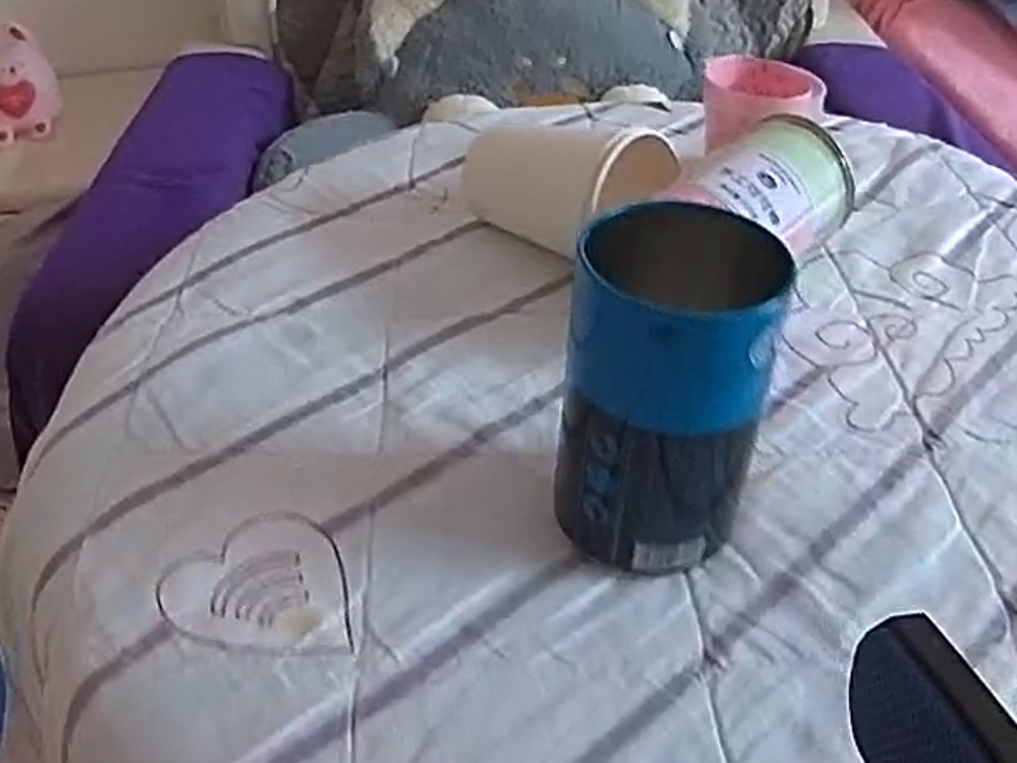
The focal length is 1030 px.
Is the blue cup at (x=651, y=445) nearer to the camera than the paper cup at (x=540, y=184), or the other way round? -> blue cup
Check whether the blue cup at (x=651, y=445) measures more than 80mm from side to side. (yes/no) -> No
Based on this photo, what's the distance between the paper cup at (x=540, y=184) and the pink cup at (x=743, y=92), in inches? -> 6.1
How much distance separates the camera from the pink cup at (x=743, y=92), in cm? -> 54.3
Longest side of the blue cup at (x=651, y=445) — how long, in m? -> 0.121
